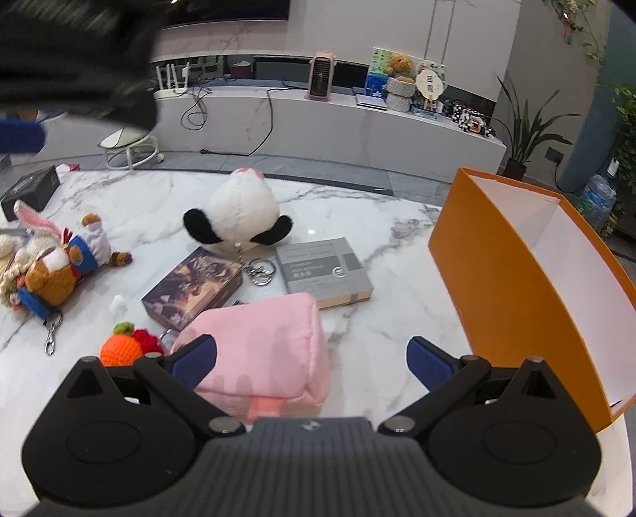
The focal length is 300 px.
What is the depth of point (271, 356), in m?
0.18
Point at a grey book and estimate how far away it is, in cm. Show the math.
Position in the image: (324, 272)
Edges: (283, 280), (363, 267)
Size in the image = √((363 − 283)² + (280 − 267)²) = 81 px
Real size ≈ 8.4 cm
Depth = focal length × real size ÷ size in the image = 300 × 8.4 ÷ 81 = 31.1 cm
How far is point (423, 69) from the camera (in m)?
1.18
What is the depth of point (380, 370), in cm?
24.3
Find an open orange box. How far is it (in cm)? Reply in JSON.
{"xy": [517, 279], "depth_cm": 20.5}
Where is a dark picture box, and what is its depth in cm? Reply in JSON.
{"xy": [195, 285], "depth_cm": 25.7}
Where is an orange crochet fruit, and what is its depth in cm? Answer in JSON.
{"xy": [121, 347], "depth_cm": 18.8}
